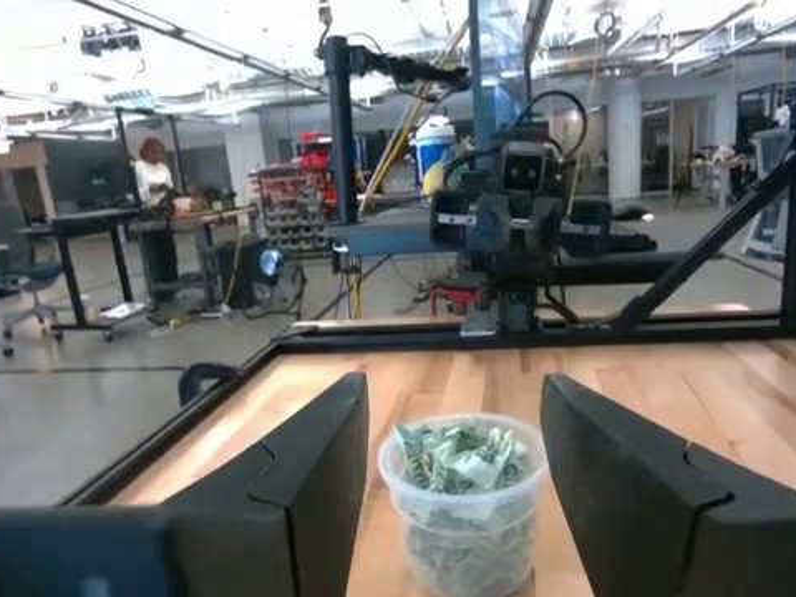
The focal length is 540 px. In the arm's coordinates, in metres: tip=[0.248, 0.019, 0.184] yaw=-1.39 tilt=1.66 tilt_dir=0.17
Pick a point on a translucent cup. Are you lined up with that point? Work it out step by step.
Translucent cup: pixel (463, 556)
Where the gripper would land, going straight down: below the picture
Offset right in the picture: about 0.006 m
Offset up in the picture: about 0.141 m
Picture right, in the arm's axes = (cos(yaw), sin(yaw)) = (cos(-1.39), sin(-1.39)) = (0.180, -0.984)
Picture up, in the arm's axes = (-sin(yaw), cos(yaw)) = (0.984, 0.180)
Move = offset right * picture right + offset up * picture up = 0.006 * (0.180, -0.984) + 0.141 * (0.984, 0.180) = (0.140, 0.019) m
Goal = tip + move = (0.248, 0.019) + (0.140, 0.019) = (0.388, 0.038) m
Length of the move = sqrt(0.140^2 + 0.019^2) = 0.141 m
Lined up (within 0.02 m)? 0.141 >= 0.02, so no
